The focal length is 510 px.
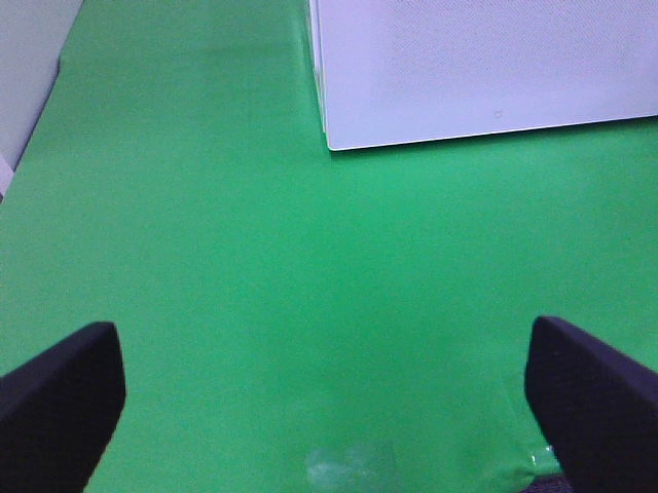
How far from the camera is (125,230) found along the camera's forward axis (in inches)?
20.04

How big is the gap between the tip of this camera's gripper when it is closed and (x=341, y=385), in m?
0.277

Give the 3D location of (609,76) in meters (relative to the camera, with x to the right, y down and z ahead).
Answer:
(0.287, -0.151, 0.522)

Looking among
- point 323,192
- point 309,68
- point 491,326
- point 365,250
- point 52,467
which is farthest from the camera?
point 309,68

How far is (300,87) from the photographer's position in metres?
0.663

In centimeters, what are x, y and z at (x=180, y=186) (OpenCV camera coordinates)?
(-15.8, -4.1, 54.9)

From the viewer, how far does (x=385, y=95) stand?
508 millimetres

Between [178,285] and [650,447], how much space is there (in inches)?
16.57

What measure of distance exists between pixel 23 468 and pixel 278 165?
0.491 m

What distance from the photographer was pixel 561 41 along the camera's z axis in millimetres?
487

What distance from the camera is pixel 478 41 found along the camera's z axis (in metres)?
0.479

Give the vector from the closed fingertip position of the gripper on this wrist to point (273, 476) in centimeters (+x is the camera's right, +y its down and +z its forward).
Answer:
(-3.5, 13.7, 22.2)

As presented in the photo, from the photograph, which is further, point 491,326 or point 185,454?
point 491,326

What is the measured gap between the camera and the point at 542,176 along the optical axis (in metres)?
0.523

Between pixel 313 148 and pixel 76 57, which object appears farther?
pixel 76 57

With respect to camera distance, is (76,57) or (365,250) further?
(76,57)

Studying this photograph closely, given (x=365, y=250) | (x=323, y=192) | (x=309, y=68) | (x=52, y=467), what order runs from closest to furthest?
(x=52, y=467), (x=365, y=250), (x=323, y=192), (x=309, y=68)

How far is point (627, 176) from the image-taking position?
1.689 ft

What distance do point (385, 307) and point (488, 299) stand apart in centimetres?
8.7

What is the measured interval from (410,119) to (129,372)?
35.8 centimetres

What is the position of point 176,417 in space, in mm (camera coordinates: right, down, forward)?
(-111, 142, 375)

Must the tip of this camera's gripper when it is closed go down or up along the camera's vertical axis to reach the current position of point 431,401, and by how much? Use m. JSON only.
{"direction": "down", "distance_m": 0.097}

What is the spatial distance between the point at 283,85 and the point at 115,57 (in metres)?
0.272

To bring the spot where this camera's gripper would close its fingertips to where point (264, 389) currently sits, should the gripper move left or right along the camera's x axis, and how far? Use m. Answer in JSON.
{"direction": "left", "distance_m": 0.047}

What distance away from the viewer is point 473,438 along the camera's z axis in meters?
0.352

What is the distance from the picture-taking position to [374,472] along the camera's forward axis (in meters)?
0.340

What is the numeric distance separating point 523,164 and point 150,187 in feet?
1.308
